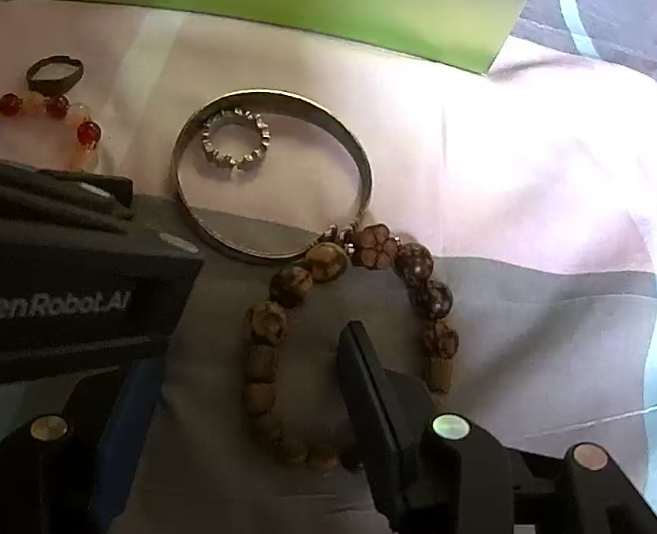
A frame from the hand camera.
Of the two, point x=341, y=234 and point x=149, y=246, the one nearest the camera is point x=149, y=246.
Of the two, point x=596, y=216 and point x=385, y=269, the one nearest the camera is point x=385, y=269.
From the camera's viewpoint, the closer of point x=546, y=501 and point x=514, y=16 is point x=546, y=501.
